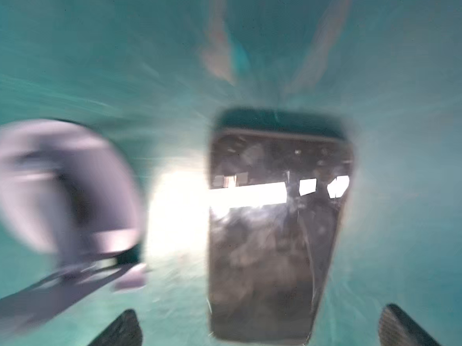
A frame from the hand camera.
If I'm looking through this camera, how far away is the phone at pixel (275, 240)? A rough figure will do.

6 inches

Measure the width of the phone at pixel (275, 240) from the image. A rough figure will do.

3 inches

